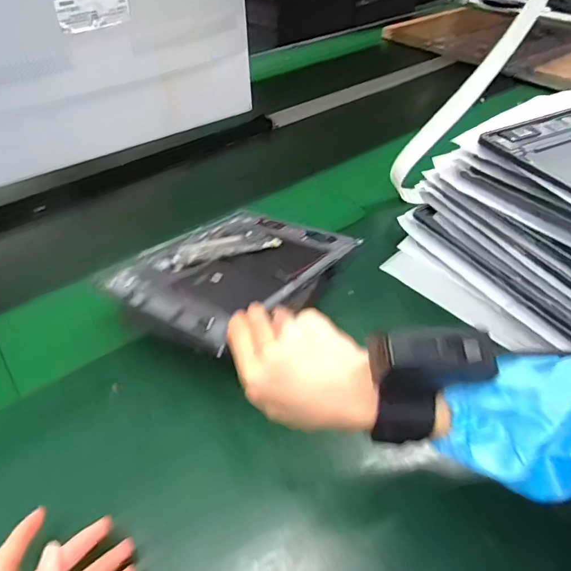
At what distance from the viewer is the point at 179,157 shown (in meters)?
0.794

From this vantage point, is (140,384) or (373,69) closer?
(140,384)

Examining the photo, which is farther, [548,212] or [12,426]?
[548,212]

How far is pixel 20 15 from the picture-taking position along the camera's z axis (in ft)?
1.503

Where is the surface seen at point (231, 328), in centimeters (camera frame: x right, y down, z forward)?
(-4.3, 3.3, 32.9)

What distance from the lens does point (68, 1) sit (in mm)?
429

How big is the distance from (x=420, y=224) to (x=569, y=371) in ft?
0.983

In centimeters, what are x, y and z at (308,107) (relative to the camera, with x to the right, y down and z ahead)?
(4.0, -34.2, 83.1)

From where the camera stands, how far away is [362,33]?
3.873ft

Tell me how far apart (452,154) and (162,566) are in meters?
0.466

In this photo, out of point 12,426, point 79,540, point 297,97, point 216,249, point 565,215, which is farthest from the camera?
point 297,97

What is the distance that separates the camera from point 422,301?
51.0cm

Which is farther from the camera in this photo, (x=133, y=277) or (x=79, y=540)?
(x=133, y=277)

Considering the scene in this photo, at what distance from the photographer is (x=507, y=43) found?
1.642 ft

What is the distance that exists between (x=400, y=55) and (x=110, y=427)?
119.6cm

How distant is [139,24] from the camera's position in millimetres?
525

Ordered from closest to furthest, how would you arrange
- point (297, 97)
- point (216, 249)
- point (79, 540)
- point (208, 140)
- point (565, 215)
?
point (79, 540) < point (565, 215) < point (216, 249) < point (208, 140) < point (297, 97)

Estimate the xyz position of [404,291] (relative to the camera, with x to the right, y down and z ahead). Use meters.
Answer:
(0.134, 0.006, 0.519)

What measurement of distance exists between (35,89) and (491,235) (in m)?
0.562

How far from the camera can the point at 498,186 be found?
1.475 ft

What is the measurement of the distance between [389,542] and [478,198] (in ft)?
1.112

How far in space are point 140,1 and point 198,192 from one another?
0.351 m

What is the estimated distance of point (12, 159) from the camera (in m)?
0.505
